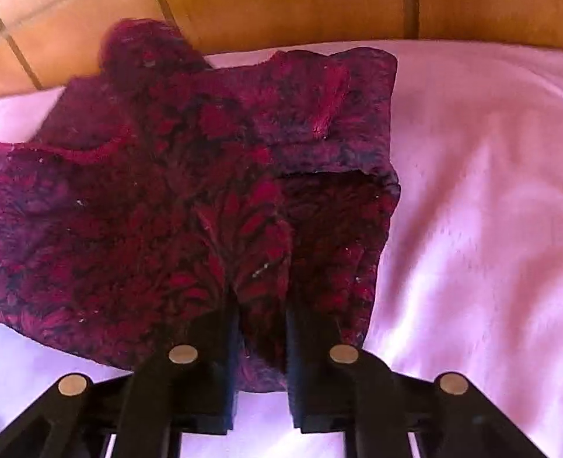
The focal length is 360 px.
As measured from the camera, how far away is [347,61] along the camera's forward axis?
311 millimetres

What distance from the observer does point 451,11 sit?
1.495 feet

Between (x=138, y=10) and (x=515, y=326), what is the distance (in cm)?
69.0

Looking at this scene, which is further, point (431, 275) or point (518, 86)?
point (518, 86)

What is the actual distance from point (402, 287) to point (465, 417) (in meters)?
0.185

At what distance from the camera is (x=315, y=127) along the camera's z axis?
0.278m

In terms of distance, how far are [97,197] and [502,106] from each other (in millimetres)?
441

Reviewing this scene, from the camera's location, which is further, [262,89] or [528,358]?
[262,89]

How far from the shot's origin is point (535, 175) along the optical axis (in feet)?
0.894

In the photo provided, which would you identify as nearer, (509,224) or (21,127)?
(509,224)

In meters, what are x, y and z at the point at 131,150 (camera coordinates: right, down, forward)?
(-0.143, -0.074, 0.319)

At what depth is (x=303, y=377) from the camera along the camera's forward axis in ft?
0.257

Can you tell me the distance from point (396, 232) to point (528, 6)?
499 mm

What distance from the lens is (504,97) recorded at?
34.9 centimetres

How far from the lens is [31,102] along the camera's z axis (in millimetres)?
603

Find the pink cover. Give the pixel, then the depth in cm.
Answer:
(521,187), 26.9 cm

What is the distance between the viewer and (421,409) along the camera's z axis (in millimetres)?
69

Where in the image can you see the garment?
(118, 228)

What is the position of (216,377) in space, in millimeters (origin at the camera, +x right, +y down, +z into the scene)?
(-14, 34, 77)
